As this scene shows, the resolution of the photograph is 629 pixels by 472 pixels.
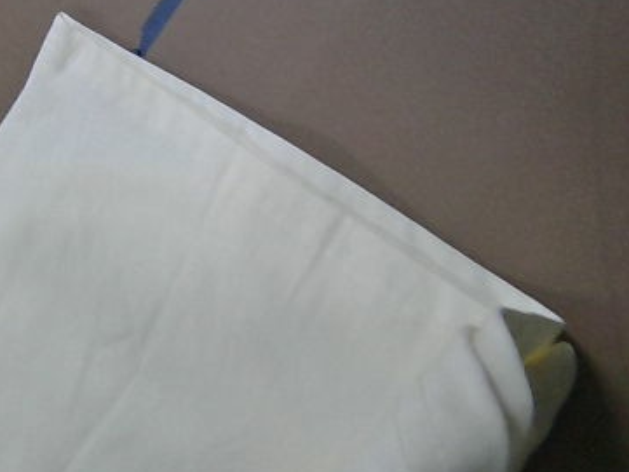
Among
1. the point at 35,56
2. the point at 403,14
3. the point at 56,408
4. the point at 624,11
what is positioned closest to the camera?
the point at 624,11

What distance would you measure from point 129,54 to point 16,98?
0.07m

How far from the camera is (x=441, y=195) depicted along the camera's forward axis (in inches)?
12.39

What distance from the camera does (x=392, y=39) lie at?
1.072 feet

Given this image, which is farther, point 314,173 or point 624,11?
point 314,173

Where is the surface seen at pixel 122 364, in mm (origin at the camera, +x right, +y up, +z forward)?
(-84, -56, 352)

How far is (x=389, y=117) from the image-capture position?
324mm

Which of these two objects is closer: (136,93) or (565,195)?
(565,195)

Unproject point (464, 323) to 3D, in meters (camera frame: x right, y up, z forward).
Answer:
(0.055, -0.032, 0.306)

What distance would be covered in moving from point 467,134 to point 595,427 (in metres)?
0.11

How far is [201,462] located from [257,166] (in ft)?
0.41

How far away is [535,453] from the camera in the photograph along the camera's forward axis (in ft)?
0.97

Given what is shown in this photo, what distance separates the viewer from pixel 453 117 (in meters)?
0.32

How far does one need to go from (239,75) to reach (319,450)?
6.26 inches

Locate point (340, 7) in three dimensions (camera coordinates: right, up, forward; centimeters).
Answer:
(1.1, 9.6, 33.5)

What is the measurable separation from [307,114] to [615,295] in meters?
0.14

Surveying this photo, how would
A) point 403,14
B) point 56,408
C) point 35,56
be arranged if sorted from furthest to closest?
point 35,56 → point 56,408 → point 403,14

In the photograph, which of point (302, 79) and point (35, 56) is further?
point (35, 56)

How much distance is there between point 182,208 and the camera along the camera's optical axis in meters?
0.35

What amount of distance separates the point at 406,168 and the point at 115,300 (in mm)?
141

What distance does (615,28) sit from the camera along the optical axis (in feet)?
0.98

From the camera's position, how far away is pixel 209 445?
0.34m

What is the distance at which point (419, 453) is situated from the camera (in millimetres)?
197
